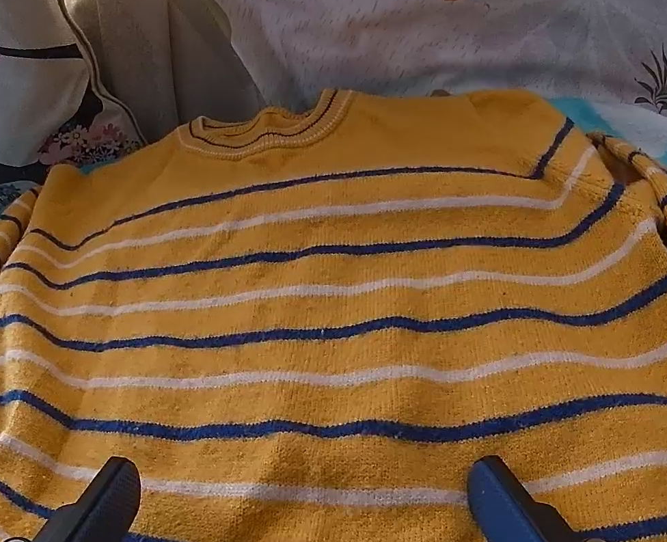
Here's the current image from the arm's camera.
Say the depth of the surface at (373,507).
4 inches
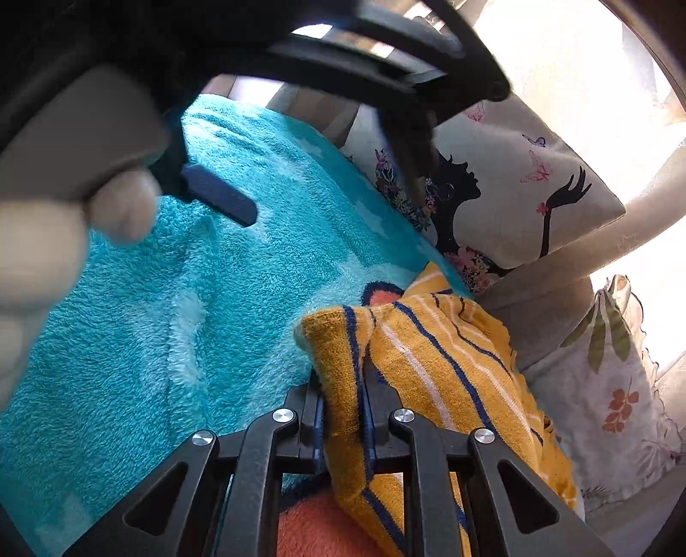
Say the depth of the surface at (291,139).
13 inches
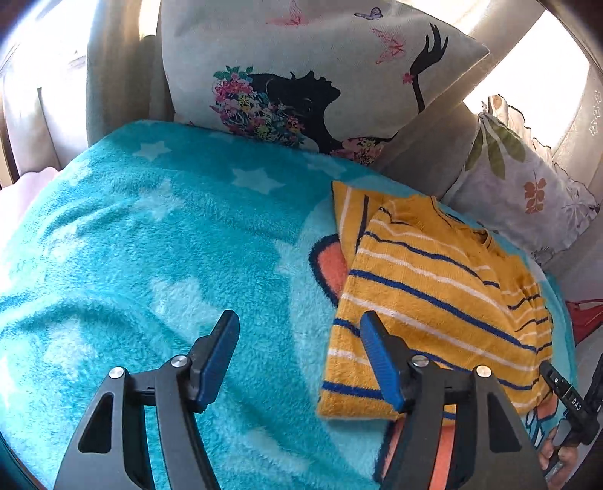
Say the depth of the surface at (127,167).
8 inches
